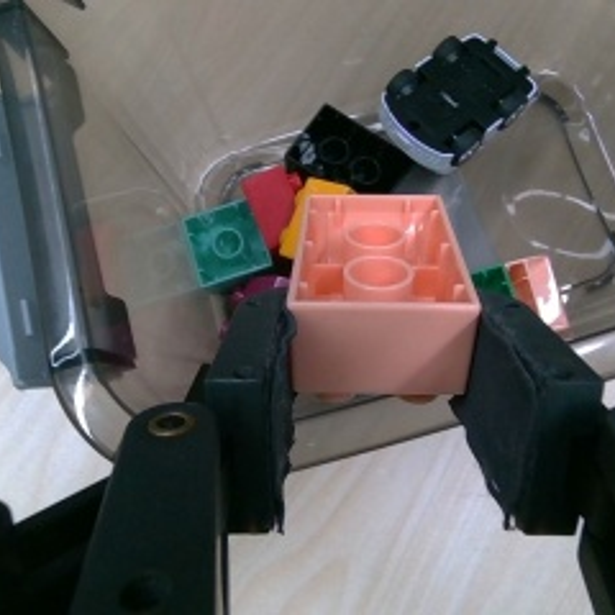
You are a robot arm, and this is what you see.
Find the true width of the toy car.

4.4 centimetres

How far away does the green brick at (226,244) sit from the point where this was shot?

23.7 centimetres

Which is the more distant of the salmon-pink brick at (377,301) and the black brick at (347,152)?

the black brick

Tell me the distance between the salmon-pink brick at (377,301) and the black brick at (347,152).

15.9 centimetres

